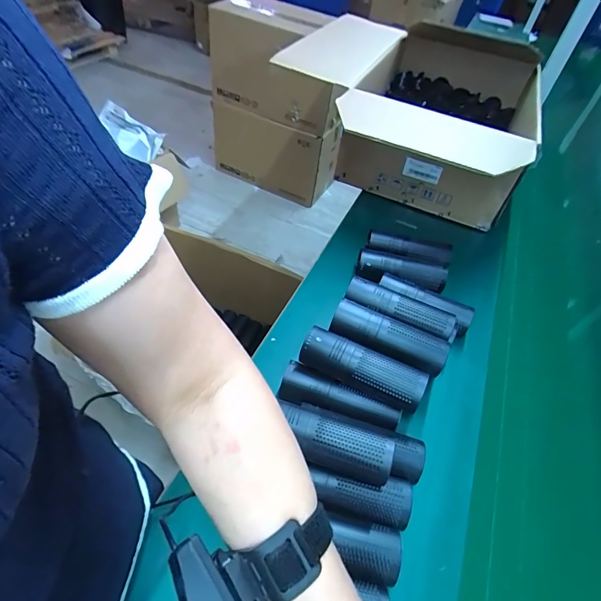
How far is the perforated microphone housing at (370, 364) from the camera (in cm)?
50.5
